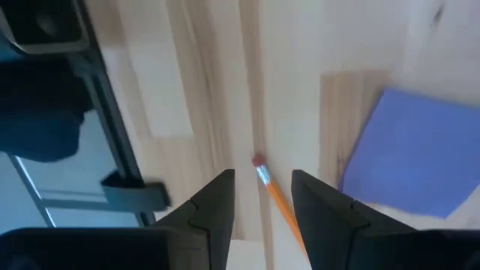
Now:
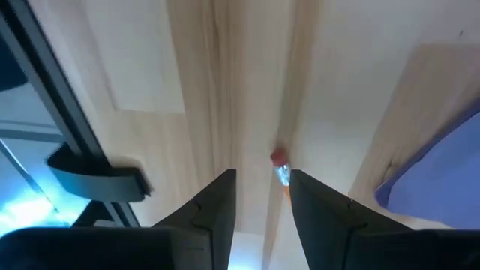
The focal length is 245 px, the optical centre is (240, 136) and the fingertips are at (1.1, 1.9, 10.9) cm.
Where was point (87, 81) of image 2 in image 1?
[133, 117]
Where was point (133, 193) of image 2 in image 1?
[157, 203]
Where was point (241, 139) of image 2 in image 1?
[230, 148]
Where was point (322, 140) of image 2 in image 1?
[284, 142]
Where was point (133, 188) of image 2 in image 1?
[158, 200]
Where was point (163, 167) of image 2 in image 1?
[180, 180]
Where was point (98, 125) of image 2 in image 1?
[139, 151]
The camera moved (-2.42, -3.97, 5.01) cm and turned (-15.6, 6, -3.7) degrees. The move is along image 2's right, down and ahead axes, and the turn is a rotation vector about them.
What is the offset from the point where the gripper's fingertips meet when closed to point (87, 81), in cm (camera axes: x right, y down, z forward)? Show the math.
Same point in image 1: (133, 117)
Lens distortion: small
With the camera's turn undone = (133, 117) rotated by (15.6, -6, 3.7) degrees = (96, 35)
Disparity in y = 35 - 81 = -46 px
Pixels from centre = 35 - 136 = -101 px
Depth = (focal length * move down - pixels from centre * move ahead) / disparity = (245 * (-3.97) - (-101) * 5.01) / (-46) = (-972.65 - (-506.01)) / (-46) = -466.64 / (-46) = 10.1 cm
Right of the camera = (x - centre x) * depth / focal length = (87 - 240) * 10.1 / 245 = -6.3 cm
Down from the camera = (y - centre y) * depth / focal length = (81 - 136) * 10.1 / 245 = -2.3 cm
Offset = (right, down, depth) - fingertips = (-6.3, -2.3, 10.1) - (1.1, 1.9, 10.9) = (-7.4, -4.2, -0.8) cm
Between the fingers? no
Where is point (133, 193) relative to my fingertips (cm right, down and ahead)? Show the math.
Same point in image 1: (157, 203)
Lens distortion: small
With the camera's turn undone = (157, 203) rotated by (15.6, -6, 3.7) degrees = (128, 130)
Disparity in y = 130 - 193 = -63 px
Pixels from centre = 130 - 136 = -6 px
Depth = (focal length * move down - pixels from centre * move ahead) / disparity = (245 * (-3.97) - (-6) * 5.01) / (-63) = (-972.65 - (-30.06)) / (-63) = -942.59 / (-63) = 15.0 cm
Right of the camera = (x - centre x) * depth / focal length = (133 - 240) * 15.0 / 245 = -6.6 cm
Down from the camera = (y - centre y) * depth / focal length = (193 - 136) * 15.0 / 245 = 3.5 cm
Offset = (right, down, depth) - fingertips = (-6.6, 3.5, 15.0) - (1.1, 1.9, 10.9) = (-7.7, 1.6, 4.1) cm
Between the fingers? no
